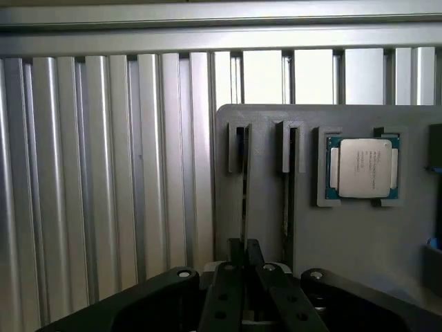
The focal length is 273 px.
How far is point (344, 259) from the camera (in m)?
0.206
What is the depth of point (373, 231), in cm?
20.5
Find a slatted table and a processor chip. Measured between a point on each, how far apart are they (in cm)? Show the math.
Slatted table: pixel (104, 173), depth: about 21.0 cm
Processor chip: pixel (362, 166), depth: about 18.8 cm
Difference in the image plane: about 18.9 cm
Depth difference = 21.0 - 18.8 = 2.2 cm
Straight-line distance = sqrt(difference in the image plane^2 + depth difference^2) = sqrt(18.9^2 + 2.2^2) = 19.0 cm
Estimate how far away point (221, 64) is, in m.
0.206
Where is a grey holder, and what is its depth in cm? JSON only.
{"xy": [345, 263], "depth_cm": 20.6}
